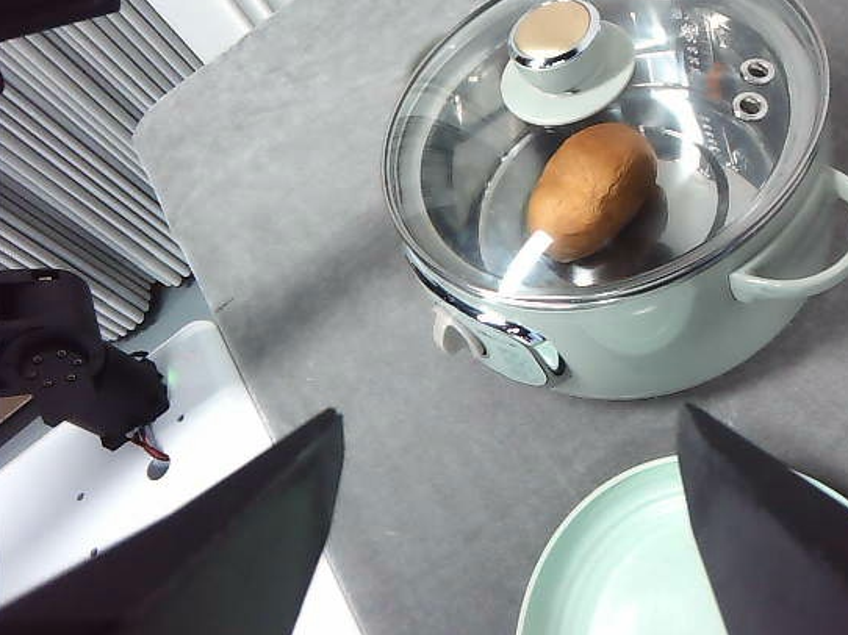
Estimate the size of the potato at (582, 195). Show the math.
Physical size: about 8.1 cm
Edges: (546, 232), (642, 136)
Apparent size = sqrt((642 - 546)^2 + (232 - 136)^2) = 136 px
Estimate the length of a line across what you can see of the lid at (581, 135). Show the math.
Physical size: about 23.9 cm
Edges: (390, 204), (823, 50)
Apparent size = sqrt((823 - 390)^2 + (204 - 50)^2) = 460 px
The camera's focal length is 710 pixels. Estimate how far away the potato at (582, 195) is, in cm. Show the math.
Distance from the camera = focal length * physical size / apparent size = 710 * 8.1 / 136 = 42.3 cm
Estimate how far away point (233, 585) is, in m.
0.08
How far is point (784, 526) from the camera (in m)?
0.09
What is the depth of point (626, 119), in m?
0.48
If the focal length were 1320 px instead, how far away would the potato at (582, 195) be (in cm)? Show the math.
Distance from the camera = focal length * physical size / apparent size = 1320 * 8.1 / 136 = 78.6 cm
